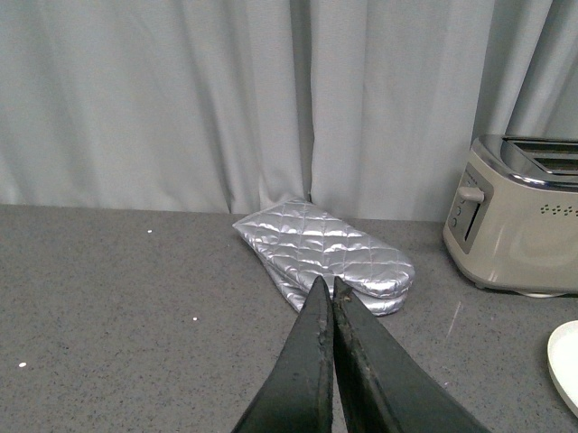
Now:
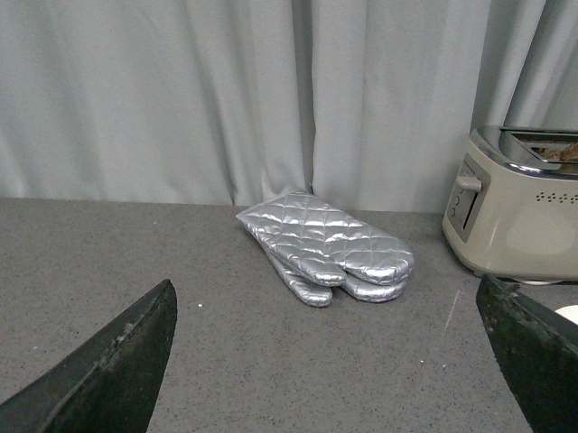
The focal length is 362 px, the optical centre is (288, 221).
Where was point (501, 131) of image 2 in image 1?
[504, 140]
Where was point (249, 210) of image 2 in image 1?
[246, 219]
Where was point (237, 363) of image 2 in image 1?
[233, 381]
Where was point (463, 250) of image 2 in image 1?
[465, 261]
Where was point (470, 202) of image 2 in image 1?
[472, 213]
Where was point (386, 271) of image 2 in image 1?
[386, 284]
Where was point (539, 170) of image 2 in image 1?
[543, 182]
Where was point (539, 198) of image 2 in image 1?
[543, 211]
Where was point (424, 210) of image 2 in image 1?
[425, 219]
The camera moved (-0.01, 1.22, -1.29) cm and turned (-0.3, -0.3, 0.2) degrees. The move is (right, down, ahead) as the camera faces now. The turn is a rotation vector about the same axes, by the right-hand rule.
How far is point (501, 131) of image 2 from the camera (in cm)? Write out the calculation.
In image 1: (504, 140)
Lens distortion: small
Corrected for the turn = (504, 140) rotated by (0.3, 0.3, -0.2) degrees = (507, 137)
Parallax in x = 507 - 501 = 6 px, too small to triangulate
Estimated depth ~ 54.6 cm
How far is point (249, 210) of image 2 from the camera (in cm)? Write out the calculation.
In image 1: (246, 219)
Lens distortion: small
Corrected for the turn = (246, 219) rotated by (0.3, 0.3, -0.2) degrees = (248, 217)
Parallax in y = 217 - 210 = 7 px, too small to triangulate
Estimated depth ~ 60.7 cm
